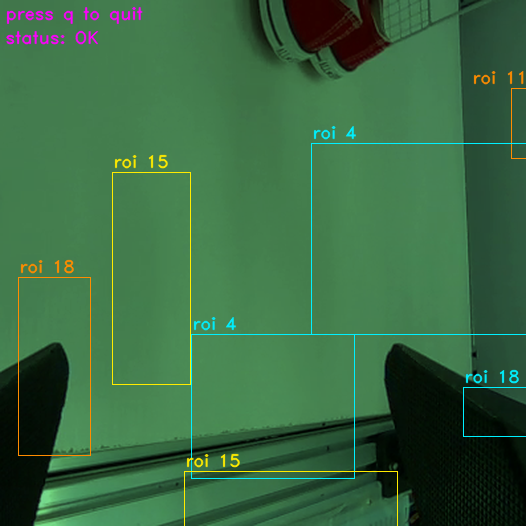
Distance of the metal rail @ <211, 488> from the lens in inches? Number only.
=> 15.6
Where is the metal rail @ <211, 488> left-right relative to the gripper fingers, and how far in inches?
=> left 0.6
